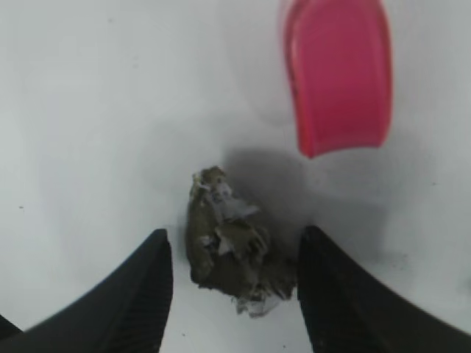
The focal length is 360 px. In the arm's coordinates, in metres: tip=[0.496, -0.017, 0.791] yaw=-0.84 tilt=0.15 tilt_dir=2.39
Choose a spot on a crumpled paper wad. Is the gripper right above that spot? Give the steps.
Crumpled paper wad: pixel (232, 251)
Spot straight below the gripper: (233, 238)
Offset right in the image ≈ 0.002 m
Offset up in the image ≈ 0.008 m (measured parallel to the ground, though from here the point appears below the landing spot)
Image right, in the arm's axes = (cos(yaw), sin(yaw)) = (cos(-0.84), sin(-0.84)) = (0.667, -0.745)
Image up, in the arm's axes = (-sin(yaw), cos(yaw)) = (0.745, 0.667)
Move = offset right × image right + offset up × image up = 0.002 × (0.667, -0.745) + 0.008 × (0.745, 0.667) = (0.007, 0.004) m
Goal = tip + move = (0.496, -0.017) + (0.007, 0.004) = (0.503, -0.013) m
Distance to move = √(0.007² + 0.004²) = 0.008 m
Lined up (within 0.02 m)? 0.008 < 0.02, so yes
